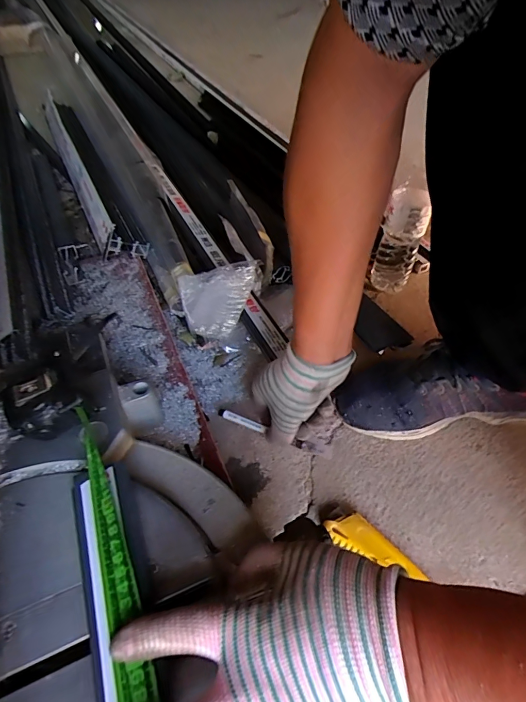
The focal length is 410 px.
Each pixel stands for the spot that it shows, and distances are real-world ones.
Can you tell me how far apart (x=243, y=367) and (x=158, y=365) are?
12.0 cm

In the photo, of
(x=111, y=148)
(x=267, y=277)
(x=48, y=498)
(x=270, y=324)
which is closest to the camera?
(x=48, y=498)

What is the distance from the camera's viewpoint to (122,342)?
556 millimetres

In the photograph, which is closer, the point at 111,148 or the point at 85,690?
the point at 85,690

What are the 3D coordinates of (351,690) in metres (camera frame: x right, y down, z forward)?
(0.046, 0.178, 0.214)

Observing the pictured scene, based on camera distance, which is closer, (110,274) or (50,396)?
(50,396)

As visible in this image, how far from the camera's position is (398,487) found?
46.6 cm

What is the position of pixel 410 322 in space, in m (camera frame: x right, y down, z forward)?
(0.239, -0.047, 0.663)

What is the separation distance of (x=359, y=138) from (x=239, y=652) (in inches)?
13.28

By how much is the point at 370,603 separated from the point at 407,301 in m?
0.554

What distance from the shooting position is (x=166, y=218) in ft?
2.226

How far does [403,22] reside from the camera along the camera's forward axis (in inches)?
9.03

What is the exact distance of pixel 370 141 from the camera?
0.973 feet

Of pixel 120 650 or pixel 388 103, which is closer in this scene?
pixel 120 650

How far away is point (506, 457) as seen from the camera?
1.630ft

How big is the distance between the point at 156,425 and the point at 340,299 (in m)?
0.245

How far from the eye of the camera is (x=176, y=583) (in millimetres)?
297

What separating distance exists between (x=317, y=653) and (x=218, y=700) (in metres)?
0.057

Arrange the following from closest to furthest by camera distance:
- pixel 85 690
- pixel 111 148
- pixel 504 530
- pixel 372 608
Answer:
pixel 372 608, pixel 85 690, pixel 504 530, pixel 111 148

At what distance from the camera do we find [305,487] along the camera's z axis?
1.520ft

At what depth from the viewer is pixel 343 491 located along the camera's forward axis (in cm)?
46.0

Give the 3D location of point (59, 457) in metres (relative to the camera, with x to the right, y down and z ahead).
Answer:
(-0.181, 0.094, 0.362)

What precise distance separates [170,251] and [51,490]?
0.396 meters
